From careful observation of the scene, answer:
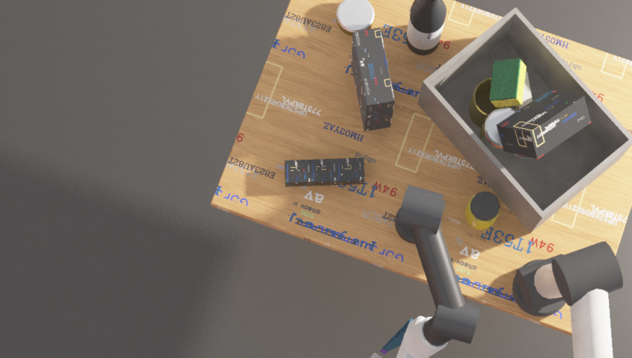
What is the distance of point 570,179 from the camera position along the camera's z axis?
2998 mm

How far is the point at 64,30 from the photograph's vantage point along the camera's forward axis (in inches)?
152.61

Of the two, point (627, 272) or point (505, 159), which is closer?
point (505, 159)

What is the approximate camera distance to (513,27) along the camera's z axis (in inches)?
117.39

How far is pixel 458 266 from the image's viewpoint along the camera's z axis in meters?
2.96

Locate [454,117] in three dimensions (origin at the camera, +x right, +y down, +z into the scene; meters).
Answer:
(0.291, -0.129, 2.859)

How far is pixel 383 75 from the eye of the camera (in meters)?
2.84

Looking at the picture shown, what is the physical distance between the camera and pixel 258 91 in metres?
3.05

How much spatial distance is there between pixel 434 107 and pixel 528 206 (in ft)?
0.99

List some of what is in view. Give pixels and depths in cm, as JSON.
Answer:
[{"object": "box", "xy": [372, 79], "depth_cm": 283.9}, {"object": "can", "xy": [355, 16], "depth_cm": 305.4}]

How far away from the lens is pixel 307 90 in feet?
10.02

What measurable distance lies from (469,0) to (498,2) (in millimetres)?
85

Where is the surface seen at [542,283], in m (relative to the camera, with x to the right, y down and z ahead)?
(0.452, 0.208, 2.725)

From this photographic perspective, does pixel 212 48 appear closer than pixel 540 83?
No

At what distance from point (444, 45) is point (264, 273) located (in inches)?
37.41

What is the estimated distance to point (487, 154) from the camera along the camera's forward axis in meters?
2.84

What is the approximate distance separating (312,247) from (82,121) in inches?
29.05

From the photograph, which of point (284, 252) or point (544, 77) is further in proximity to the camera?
point (284, 252)
